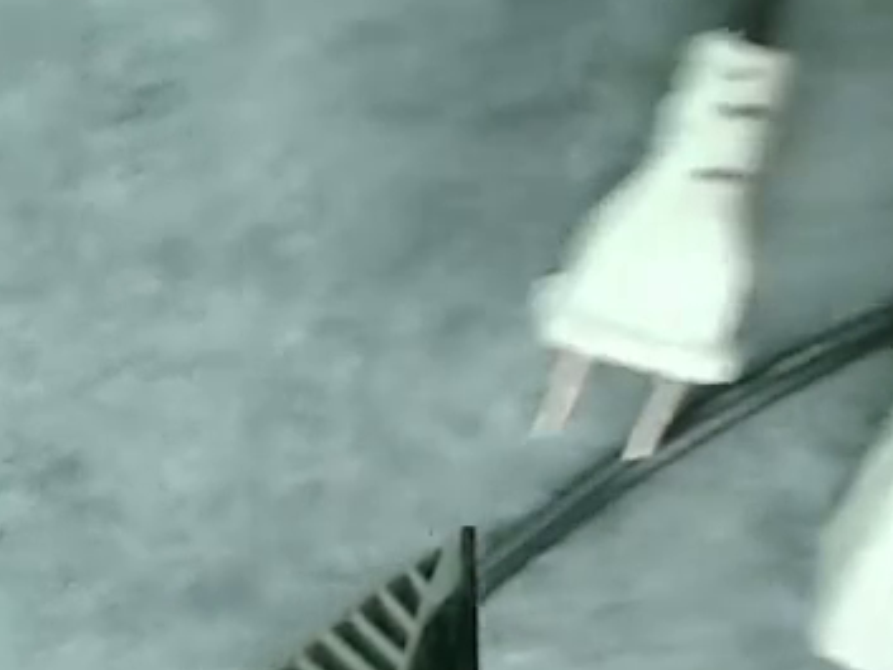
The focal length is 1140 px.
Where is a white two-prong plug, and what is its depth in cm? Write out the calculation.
Pixel: (648, 289)
Edge pixels: (581, 229), (749, 256)
Span in pixels = sqrt((749 - 581)^2 + (256 - 229)^2) = 170 px
Physical span: about 2.1 cm
Depth = focal length * physical span / span in pixels = 1140 * 2.1 / 170 = 14.1 cm
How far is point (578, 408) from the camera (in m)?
0.16
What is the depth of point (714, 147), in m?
0.13
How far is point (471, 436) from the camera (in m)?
0.16
